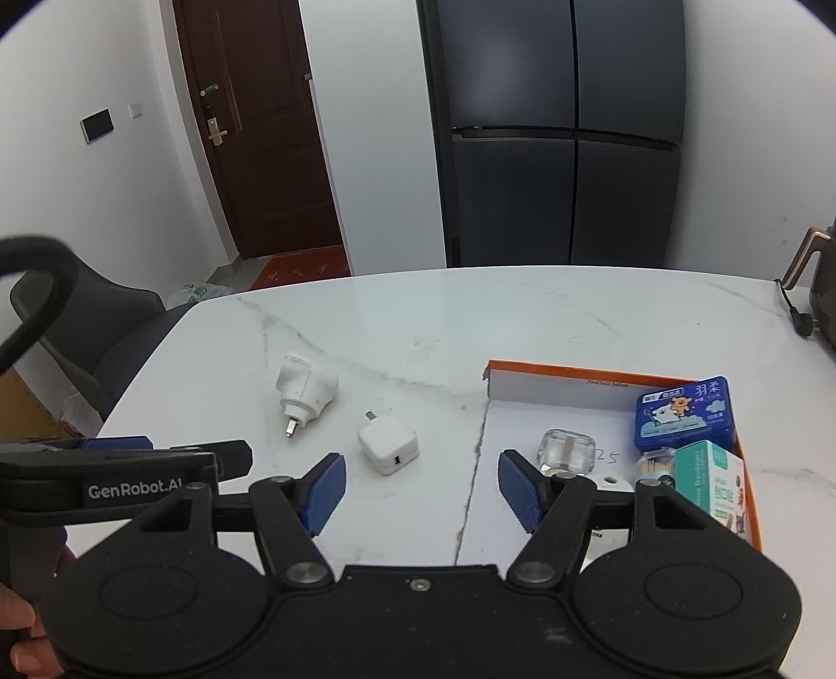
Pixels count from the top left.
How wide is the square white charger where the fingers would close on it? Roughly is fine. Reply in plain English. About 4 cm, judging by the image.
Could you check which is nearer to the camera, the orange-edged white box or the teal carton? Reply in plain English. The nearer one is the teal carton.
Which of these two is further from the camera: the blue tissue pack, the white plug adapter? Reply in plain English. It would be the white plug adapter.
